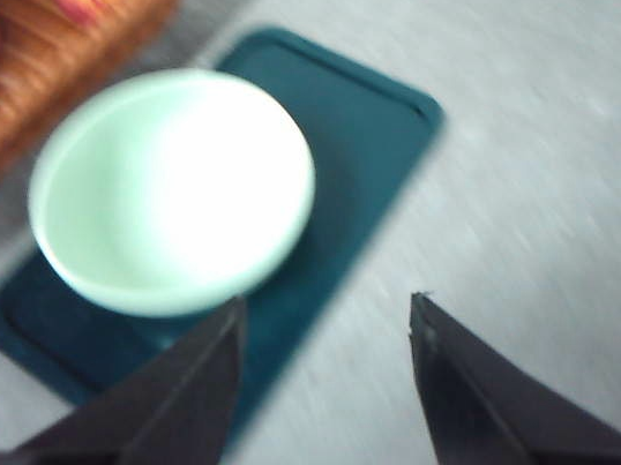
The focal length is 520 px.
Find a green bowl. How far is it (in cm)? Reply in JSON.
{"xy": [172, 188], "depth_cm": 31.3}
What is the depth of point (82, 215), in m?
0.277
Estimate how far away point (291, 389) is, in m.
0.271
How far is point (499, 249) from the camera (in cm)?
30.5
